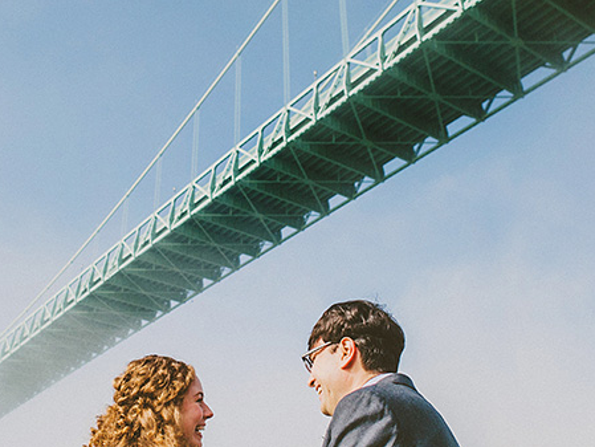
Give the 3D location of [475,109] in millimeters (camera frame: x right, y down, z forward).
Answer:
(3649, -2369, 14118)

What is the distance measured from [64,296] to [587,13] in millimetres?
19070

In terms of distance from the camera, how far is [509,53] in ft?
42.4

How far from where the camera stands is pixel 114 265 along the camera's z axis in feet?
68.3

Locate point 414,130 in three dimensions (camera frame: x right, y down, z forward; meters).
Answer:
(2.52, -2.03, 14.78)

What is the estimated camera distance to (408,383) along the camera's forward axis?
1791 mm

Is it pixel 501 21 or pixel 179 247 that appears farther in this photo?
pixel 179 247

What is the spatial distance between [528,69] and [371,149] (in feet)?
12.1

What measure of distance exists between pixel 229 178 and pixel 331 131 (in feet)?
10.5

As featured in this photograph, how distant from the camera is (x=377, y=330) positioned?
1977mm

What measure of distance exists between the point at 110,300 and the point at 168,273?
2902 mm

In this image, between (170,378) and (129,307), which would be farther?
(129,307)

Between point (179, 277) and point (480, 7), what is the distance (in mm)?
12752

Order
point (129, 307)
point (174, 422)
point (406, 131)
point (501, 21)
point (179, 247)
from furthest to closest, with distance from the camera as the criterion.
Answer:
point (129, 307) → point (179, 247) → point (406, 131) → point (501, 21) → point (174, 422)

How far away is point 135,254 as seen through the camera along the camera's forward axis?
19669 mm

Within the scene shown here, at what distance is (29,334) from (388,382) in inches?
1009

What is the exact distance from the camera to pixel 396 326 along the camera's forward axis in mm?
2023

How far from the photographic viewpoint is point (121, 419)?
2.14 meters

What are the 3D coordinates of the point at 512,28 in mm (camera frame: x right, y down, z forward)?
(3848, -3523, 12320)

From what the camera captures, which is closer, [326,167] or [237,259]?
[326,167]

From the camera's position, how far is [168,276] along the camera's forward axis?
2088cm

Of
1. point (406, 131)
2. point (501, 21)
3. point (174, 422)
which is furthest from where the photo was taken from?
point (406, 131)

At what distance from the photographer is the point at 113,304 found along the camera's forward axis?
74.0ft
